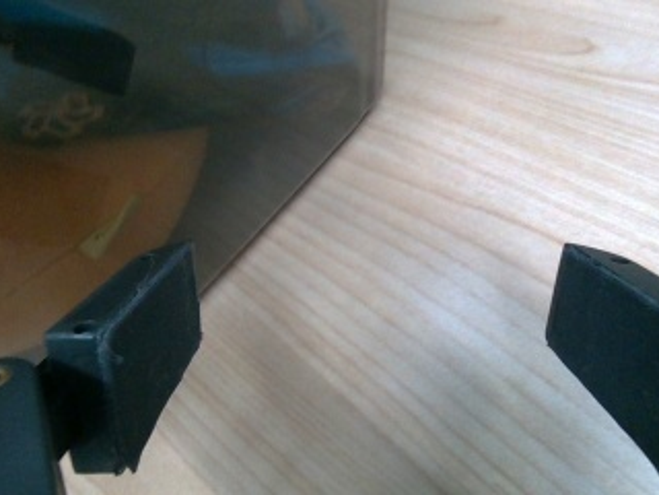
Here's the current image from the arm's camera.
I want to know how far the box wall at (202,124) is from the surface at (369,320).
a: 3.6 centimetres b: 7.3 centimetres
b: 7.3 centimetres
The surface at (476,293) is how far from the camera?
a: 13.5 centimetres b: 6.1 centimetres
a: 13.5 centimetres
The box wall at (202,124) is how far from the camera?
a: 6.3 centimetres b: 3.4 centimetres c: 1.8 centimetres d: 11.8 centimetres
d: 11.8 centimetres
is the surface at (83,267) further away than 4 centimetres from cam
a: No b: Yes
b: Yes
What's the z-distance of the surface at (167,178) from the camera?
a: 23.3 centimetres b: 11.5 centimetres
b: 11.5 centimetres
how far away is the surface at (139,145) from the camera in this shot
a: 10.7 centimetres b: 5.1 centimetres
a: 10.7 centimetres
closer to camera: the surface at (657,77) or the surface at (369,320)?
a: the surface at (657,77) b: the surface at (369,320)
b: the surface at (369,320)
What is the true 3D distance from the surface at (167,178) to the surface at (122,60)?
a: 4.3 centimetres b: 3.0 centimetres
b: 3.0 centimetres
